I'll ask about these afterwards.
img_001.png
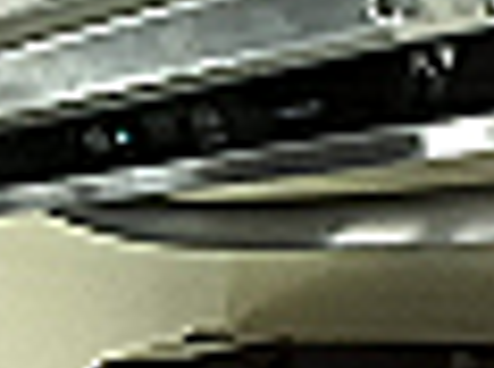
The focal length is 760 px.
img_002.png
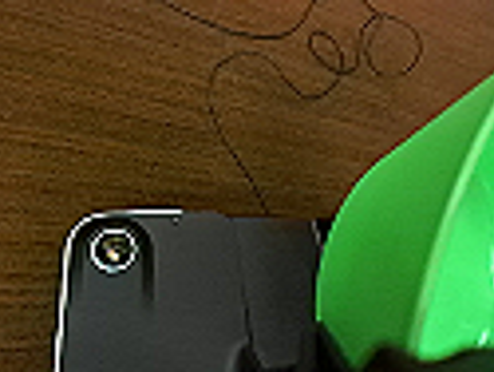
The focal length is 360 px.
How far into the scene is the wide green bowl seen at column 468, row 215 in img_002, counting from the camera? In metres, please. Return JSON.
{"estimate_m": 0.170}
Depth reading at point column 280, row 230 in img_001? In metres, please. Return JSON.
{"estimate_m": 0.379}
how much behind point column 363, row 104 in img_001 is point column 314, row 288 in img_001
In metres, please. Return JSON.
{"estimate_m": 0.744}
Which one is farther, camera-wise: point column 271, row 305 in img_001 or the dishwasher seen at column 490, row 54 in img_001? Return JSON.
{"estimate": "point column 271, row 305 in img_001"}
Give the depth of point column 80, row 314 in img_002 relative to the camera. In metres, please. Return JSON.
{"estimate_m": 0.438}
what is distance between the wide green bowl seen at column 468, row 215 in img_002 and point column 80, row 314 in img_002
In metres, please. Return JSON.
{"estimate_m": 0.428}
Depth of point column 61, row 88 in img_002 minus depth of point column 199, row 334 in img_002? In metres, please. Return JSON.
{"estimate_m": 0.347}
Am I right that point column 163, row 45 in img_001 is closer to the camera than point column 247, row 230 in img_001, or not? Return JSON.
{"estimate": true}
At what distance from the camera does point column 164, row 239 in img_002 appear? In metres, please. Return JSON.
{"estimate_m": 0.502}
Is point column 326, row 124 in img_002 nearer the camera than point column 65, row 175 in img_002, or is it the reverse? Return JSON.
{"estimate": "point column 65, row 175 in img_002"}
